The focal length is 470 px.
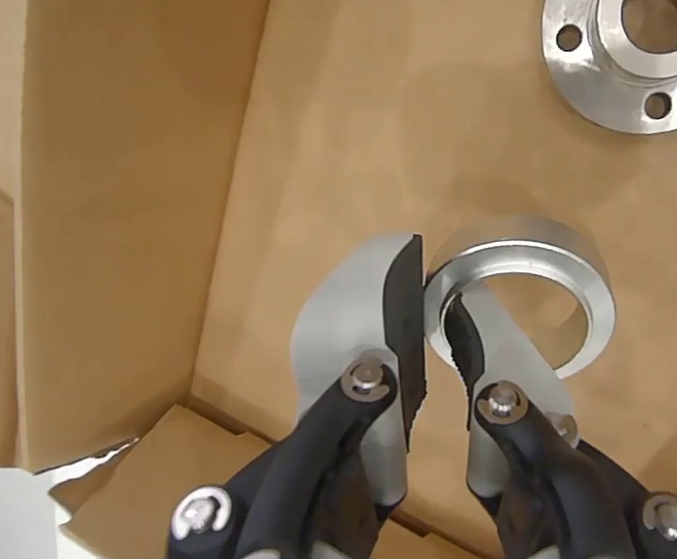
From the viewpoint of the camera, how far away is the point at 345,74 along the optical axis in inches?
5.95

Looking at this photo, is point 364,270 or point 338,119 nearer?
point 364,270

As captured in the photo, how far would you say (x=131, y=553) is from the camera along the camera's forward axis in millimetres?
190

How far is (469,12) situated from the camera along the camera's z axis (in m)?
0.128

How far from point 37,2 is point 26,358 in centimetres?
11.3

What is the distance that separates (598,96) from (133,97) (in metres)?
0.132

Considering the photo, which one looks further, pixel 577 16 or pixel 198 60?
pixel 198 60

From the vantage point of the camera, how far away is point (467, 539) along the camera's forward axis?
196 mm

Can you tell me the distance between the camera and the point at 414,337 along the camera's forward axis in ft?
0.360

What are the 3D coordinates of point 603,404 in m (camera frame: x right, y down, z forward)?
(0.092, 0.044, 0.149)

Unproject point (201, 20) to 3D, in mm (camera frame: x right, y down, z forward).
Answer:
(-40, -76, 145)

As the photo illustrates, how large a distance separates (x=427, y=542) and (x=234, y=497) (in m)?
0.153

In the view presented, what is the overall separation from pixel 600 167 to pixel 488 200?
35 millimetres

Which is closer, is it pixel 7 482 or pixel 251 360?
pixel 251 360

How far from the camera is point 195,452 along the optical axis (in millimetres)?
218

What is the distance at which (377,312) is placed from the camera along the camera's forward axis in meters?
0.097

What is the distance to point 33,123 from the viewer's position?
5.33 inches

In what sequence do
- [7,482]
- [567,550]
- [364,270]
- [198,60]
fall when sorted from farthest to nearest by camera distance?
[7,482] → [198,60] → [364,270] → [567,550]

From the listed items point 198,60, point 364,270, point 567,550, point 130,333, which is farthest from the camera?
point 130,333

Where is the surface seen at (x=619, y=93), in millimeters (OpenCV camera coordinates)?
(74, -50, 111)

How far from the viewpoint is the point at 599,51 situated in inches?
4.11

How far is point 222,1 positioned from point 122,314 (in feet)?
0.373
